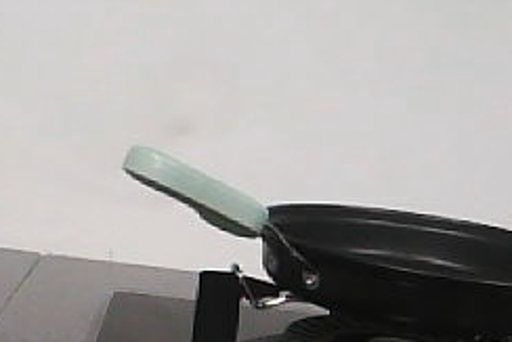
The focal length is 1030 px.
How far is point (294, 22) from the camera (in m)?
0.705
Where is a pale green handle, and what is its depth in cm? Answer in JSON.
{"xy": [227, 206], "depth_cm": 38.3}
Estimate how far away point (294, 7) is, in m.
0.703
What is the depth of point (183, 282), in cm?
71.7
